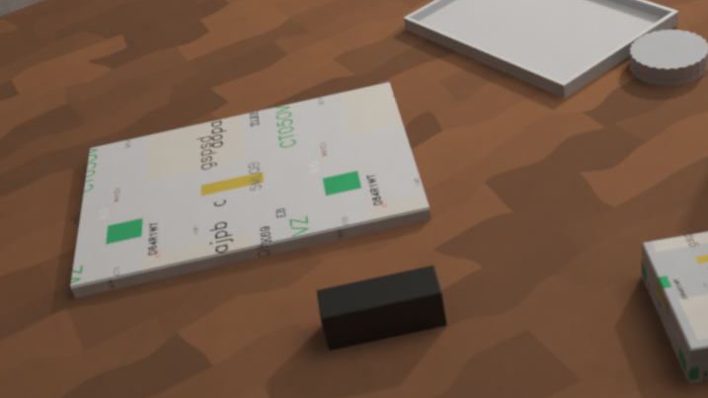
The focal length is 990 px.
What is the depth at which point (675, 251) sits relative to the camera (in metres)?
0.559

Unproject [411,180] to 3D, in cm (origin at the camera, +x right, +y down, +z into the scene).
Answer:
(3.9, -1.3, 68.2)

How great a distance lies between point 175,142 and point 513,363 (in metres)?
0.345

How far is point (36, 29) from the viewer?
1.002 metres

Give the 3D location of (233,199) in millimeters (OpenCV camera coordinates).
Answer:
(-85, 0, 700)

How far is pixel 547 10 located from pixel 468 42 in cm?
8.7

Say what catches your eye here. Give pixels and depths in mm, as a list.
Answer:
- book (245, 189): 707 mm
- tray (540, 25): 829 mm
- block (381, 307): 566 mm

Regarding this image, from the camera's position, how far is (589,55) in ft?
2.557

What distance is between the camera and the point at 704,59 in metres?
0.730

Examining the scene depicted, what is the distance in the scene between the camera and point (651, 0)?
0.836 meters

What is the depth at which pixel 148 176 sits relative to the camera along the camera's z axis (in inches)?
29.18

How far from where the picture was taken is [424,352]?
1.866 feet

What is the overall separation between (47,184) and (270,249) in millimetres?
222

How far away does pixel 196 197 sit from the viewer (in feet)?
2.329

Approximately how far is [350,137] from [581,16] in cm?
24.0
